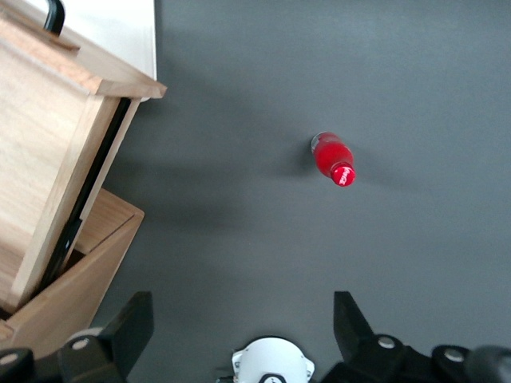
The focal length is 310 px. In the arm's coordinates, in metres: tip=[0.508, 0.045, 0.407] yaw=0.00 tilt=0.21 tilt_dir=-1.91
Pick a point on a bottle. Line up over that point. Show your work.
Bottle: at (332, 155)
Where the gripper would land: (270, 146)
Offset right in the picture: about 0.088 m
Offset up in the picture: about 0.013 m (measured parallel to the ground, though from here the point appears below the landing spot)
Picture right, in the arm's axes = (cos(yaw), sin(yaw)) = (cos(0.00), sin(0.00)) = (1.000, 0.000)
Picture up, in the arm's axes = (-sin(yaw), cos(yaw)) = (0.000, 1.000)
Move = offset right * picture right + offset up * picture up = 0.088 * (1.000, 0.000) + 0.013 * (0.000, 1.000) = (0.088, 0.013) m
Target = tip + move = (0.508, 0.045) + (0.088, 0.013) = (0.596, 0.058) m
Distance to move = sqrt(0.088^2 + 0.013^2) = 0.089 m
Already lined up (within 0.02 m)? 0.089 >= 0.02, so no
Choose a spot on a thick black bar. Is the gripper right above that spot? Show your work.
Thick black bar: at (72, 227)
Where the gripper would land: (270, 146)
Offset right in the picture: about -0.222 m
Offset up in the picture: about -0.046 m
Picture right, in the arm's axes = (cos(yaw), sin(yaw)) = (cos(0.00), sin(0.00)) = (1.000, 0.000)
Picture up, in the arm's axes = (-sin(yaw), cos(yaw)) = (0.000, 1.000)
Move = offset right * picture right + offset up * picture up = -0.222 * (1.000, 0.000) + (-0.046) * (0.000, 1.000) = (-0.222, -0.046) m
Target = tip + move = (0.508, 0.045) + (-0.222, -0.046) = (0.286, -0.001) m
Distance to move = sqrt((-0.222)^2 + (-0.046)^2) = 0.227 m
Lined up (within 0.02 m)? 0.227 >= 0.02, so no
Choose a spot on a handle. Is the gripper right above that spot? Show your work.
Handle: at (53, 23)
Where the gripper would land: (270, 146)
Offset right in the picture: about -0.179 m
Offset up in the picture: about 0.160 m
Picture right, in the arm's axes = (cos(yaw), sin(yaw)) = (cos(0.00), sin(0.00)) = (1.000, 0.000)
Picture up, in the arm's axes = (-sin(yaw), cos(yaw)) = (0.000, 1.000)
Move = offset right * picture right + offset up * picture up = -0.179 * (1.000, 0.000) + 0.160 * (0.000, 1.000) = (-0.179, 0.160) m
Target = tip + move = (0.508, 0.045) + (-0.179, 0.160) = (0.329, 0.205) m
Distance to move = sqrt((-0.179)^2 + 0.160^2) = 0.240 m
Lined up (within 0.02 m)? 0.240 >= 0.02, so no
